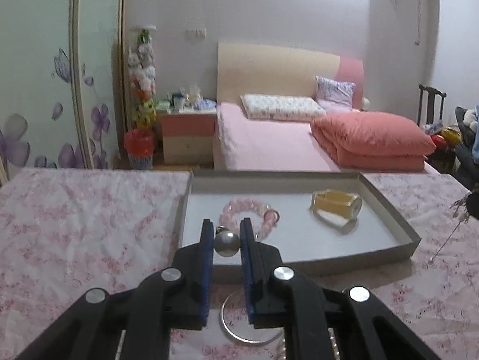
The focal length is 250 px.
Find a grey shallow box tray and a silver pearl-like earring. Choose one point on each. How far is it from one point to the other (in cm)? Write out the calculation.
Grey shallow box tray: pixel (395, 216), depth ≈ 32.6 cm
Silver pearl-like earring: pixel (226, 244), depth ≈ 12.1 cm
Gap across the image ≈ 27.3 cm
Depth gap = 32.6 - 12.1 = 20.5 cm
Straight-line distance = √(gap across the image² + depth gap²) = √(27.3² + 20.5²) = 34.1 cm
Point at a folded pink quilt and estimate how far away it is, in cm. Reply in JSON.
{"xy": [372, 143], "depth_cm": 114.8}
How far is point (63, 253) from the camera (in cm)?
26.3
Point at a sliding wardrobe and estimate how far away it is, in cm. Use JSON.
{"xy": [26, 64], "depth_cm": 77.3}
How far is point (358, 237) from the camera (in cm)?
32.3
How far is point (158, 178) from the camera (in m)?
0.461
